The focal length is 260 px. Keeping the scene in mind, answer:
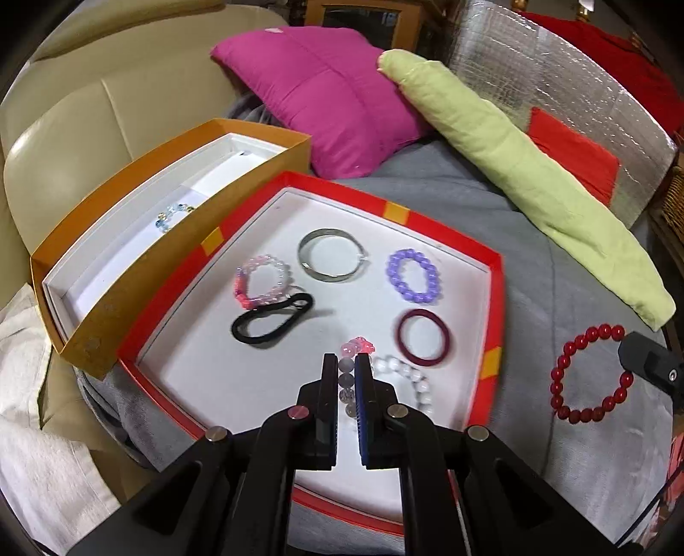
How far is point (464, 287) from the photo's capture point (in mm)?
242

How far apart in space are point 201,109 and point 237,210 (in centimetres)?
29.0

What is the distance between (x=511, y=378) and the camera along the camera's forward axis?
194mm

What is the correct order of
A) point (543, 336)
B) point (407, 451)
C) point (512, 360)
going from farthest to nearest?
1. point (543, 336)
2. point (512, 360)
3. point (407, 451)

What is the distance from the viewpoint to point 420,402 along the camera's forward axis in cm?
17.1

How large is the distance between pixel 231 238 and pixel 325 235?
0.10 m

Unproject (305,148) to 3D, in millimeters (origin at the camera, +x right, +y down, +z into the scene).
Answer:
(-46, -185, 296)

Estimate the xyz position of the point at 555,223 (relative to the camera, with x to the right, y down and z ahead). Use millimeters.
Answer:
(382, -127, 342)

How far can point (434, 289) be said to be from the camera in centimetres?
22.9

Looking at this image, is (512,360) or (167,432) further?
(512,360)

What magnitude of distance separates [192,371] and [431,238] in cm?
25.9

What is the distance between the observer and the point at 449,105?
311mm

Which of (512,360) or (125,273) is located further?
(512,360)

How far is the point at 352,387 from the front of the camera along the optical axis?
0.407ft

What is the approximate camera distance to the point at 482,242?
304mm

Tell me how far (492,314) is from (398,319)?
3.56 inches

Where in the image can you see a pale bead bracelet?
(346, 385)

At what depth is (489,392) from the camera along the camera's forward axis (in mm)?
157
